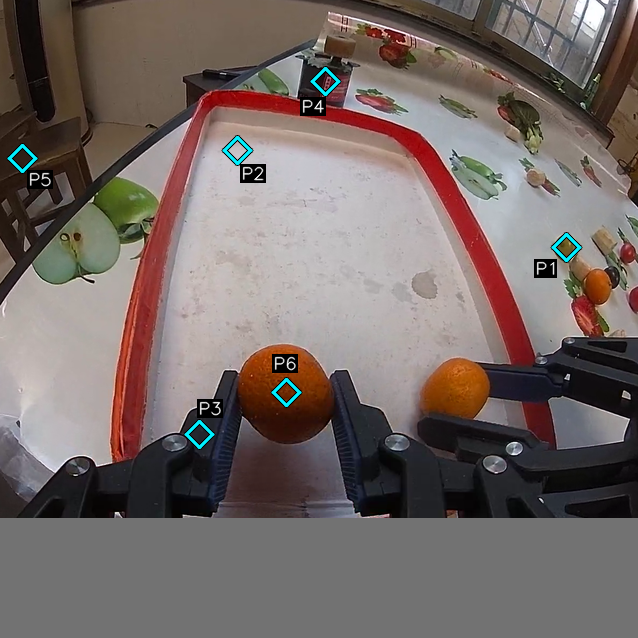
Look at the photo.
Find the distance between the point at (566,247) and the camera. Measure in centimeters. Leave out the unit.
27.6
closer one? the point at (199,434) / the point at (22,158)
point at (199,434)
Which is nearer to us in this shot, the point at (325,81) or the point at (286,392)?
point at (286,392)
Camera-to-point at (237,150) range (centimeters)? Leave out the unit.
24.7
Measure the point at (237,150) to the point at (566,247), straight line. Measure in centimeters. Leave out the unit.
32.9
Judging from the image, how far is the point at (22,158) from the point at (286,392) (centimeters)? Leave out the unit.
106.9
